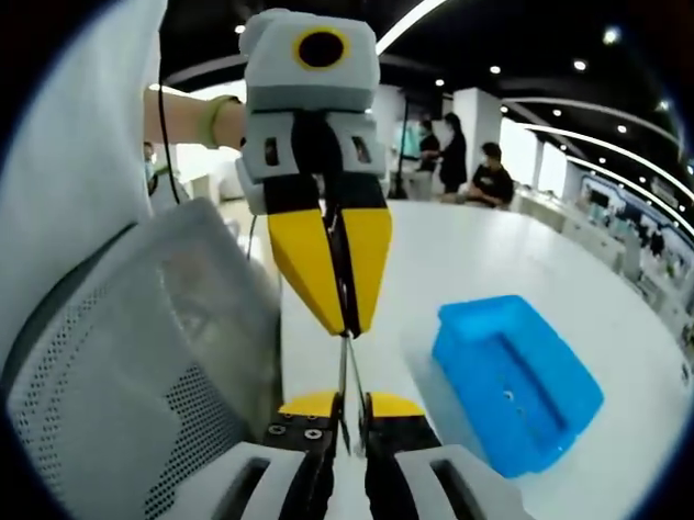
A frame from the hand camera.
Q: Depth to the green wristband near (209,123), please.
A: The camera is 16.3cm from the green wristband near (209,123).
Q: Estimate depth: the point at (197,340).
A: It's about 15.5cm away.
Q: The point at (490,414) — depth?
A: Maybe 11.6cm.
Q: Please estimate how far the green wristband near (209,123) lies from the point at (489,135).
A: That's roughly 429.0cm.
Q: Which has the larger distance to the camera, the point at (312,223) or the point at (206,394)?
A: The point at (206,394), it's more distant.
Q: How far is the point at (489,135) from where the picture was taken?
A: About 298.1cm from the camera.
Q: Find out if the point at (232,257) is farther than 42cm from the camera
Write 1 for yes and 0 for no.
A: 0
Q: For this image, determine the depth of the point at (385,348).
A: Its depth is about 22.1cm.
